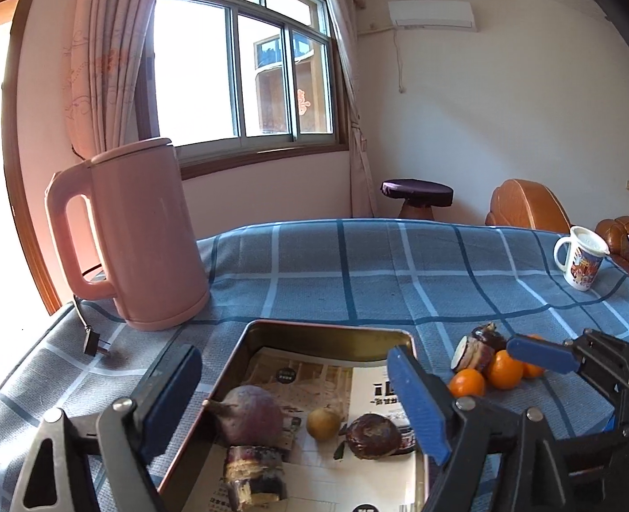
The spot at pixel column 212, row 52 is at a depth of 1.06 m.
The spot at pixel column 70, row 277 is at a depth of 0.21 m.
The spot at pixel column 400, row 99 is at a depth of 2.15 m.
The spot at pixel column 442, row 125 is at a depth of 2.07 m.
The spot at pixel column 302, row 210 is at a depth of 1.87 m.
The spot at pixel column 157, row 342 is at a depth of 0.27 m.
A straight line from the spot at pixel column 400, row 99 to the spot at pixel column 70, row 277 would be 2.68 m long.
